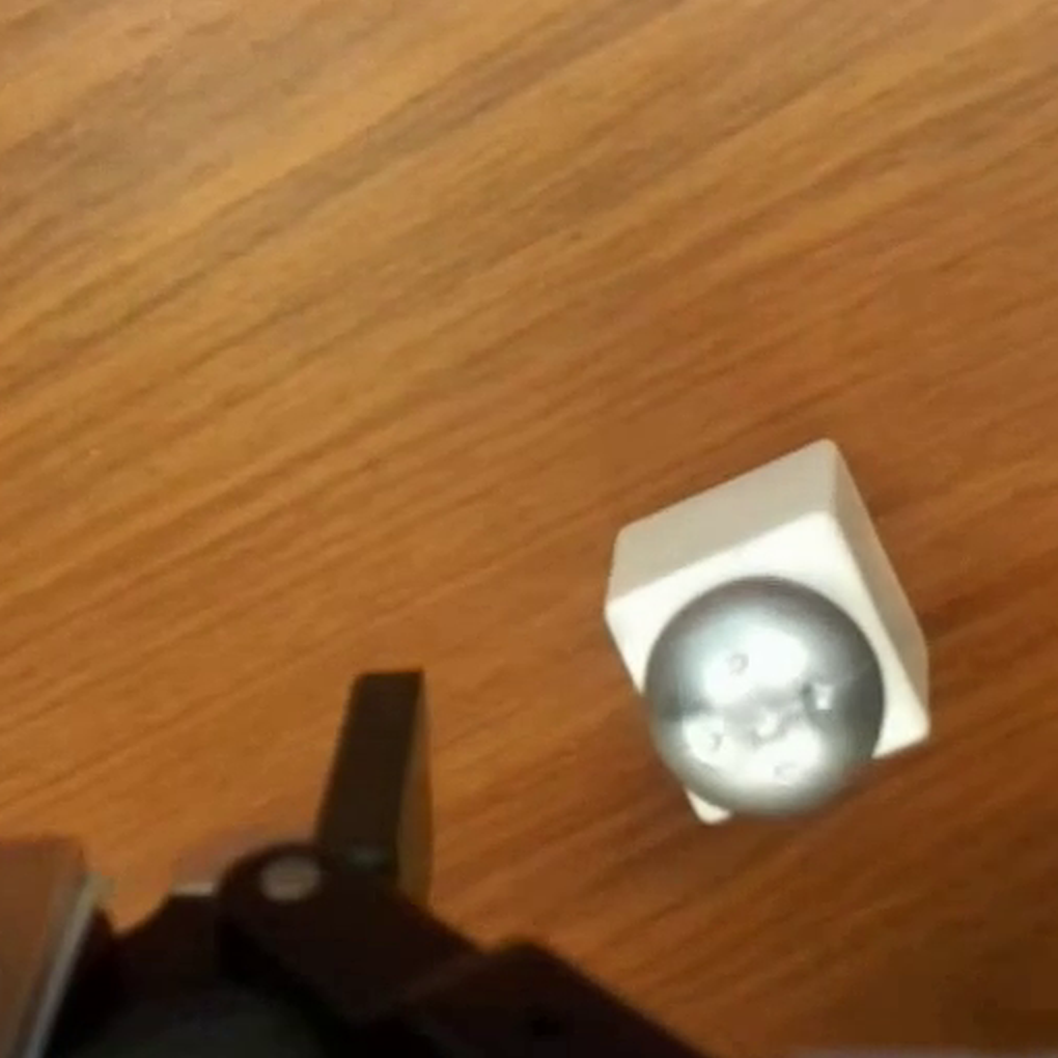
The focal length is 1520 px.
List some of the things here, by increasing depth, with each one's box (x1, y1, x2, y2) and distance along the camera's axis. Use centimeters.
- silver metal ball: [643, 577, 886, 815]; 17.6 cm
- white block: [604, 440, 931, 757]; 18.9 cm

